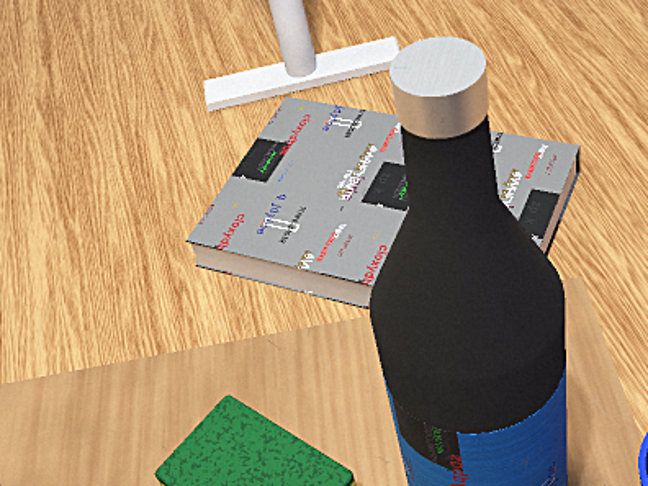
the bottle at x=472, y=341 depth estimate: 362 mm.
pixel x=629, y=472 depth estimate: 534 mm.
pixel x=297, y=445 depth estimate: 543 mm.
